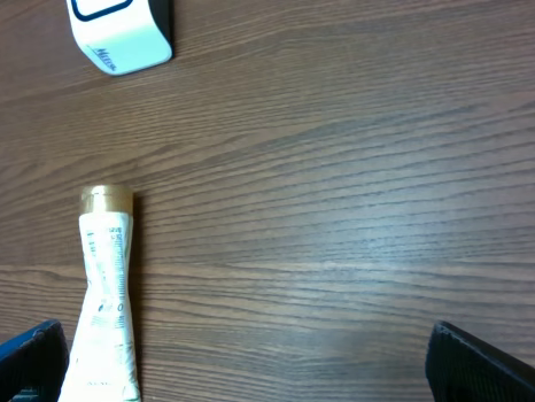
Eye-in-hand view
end effector lateral offset to the white tube: Left: 12.0 cm
Vertical fingertip aim correction toward the white tube (wrist cam): Down
depth at the white scanner: 35.3 cm
gripper lateral delta to the white scanner: Left: 11.9 cm
end effector to the white tube axial: 14.7 cm
